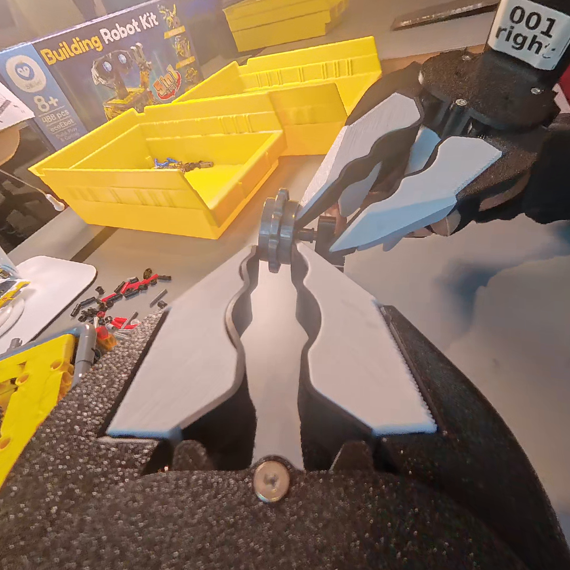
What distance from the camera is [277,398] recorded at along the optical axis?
9.44 inches

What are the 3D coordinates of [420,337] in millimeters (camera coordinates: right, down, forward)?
(37, 14, 87)

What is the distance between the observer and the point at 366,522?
4.8 cm

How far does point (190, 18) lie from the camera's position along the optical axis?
0.670 m

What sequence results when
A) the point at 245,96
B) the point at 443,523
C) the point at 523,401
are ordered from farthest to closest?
1. the point at 245,96
2. the point at 523,401
3. the point at 443,523

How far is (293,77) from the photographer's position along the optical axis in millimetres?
602

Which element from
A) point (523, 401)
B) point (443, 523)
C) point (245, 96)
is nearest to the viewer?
point (443, 523)

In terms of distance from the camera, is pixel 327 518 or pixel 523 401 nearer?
pixel 327 518

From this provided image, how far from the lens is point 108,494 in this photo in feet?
0.175

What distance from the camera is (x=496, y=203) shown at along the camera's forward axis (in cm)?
20.5

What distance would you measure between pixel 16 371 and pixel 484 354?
0.284 meters

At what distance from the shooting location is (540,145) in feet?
0.526

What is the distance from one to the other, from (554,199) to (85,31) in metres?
0.654

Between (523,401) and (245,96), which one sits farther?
(245,96)

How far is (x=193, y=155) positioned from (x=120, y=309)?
333 millimetres

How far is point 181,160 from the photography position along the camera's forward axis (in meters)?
0.579

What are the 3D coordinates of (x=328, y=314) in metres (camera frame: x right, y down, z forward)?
(0.013, 0.008, 0.094)

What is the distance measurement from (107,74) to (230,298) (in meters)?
0.619

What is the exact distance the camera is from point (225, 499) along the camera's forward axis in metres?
0.050

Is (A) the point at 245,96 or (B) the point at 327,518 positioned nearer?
(B) the point at 327,518

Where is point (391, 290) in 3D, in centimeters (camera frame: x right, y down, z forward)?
(9.5, 0.5, 28.5)

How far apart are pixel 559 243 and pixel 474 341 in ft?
0.436

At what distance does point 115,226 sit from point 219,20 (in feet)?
2.375
